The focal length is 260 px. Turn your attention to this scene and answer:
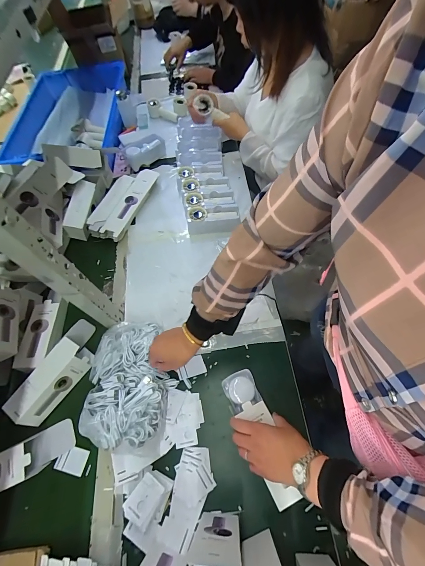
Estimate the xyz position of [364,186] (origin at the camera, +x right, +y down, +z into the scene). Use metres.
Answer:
(0.107, -0.068, 0.182)

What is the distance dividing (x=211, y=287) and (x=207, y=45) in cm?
155.7

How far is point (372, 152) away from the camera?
0.185 metres

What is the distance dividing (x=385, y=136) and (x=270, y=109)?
724 mm

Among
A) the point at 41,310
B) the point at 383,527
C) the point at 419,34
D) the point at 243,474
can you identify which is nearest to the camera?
the point at 419,34

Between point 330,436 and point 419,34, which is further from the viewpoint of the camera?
point 330,436

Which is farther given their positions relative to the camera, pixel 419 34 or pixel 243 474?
pixel 243 474

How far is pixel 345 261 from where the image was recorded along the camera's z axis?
8.48 inches

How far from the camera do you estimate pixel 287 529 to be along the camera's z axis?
47.9 cm

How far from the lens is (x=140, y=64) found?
1.341m

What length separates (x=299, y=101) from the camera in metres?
0.676

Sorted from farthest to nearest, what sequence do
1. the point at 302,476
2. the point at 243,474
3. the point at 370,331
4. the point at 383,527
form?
the point at 243,474
the point at 302,476
the point at 383,527
the point at 370,331

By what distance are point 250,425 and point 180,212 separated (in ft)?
2.195

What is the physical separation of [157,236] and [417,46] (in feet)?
2.387

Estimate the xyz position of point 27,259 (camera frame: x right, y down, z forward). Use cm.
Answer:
(-28.5, -3.5, 39.9)

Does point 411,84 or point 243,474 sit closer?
point 411,84

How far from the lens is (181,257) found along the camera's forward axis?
2.597 feet

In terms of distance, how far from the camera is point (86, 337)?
0.673m

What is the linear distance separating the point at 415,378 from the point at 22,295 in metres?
0.841

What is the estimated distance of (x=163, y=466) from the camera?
53.4 cm

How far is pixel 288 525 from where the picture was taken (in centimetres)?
48.2

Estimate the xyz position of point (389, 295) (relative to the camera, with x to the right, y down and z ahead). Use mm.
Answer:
(129, 9, 189)

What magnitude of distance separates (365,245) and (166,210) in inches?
29.97
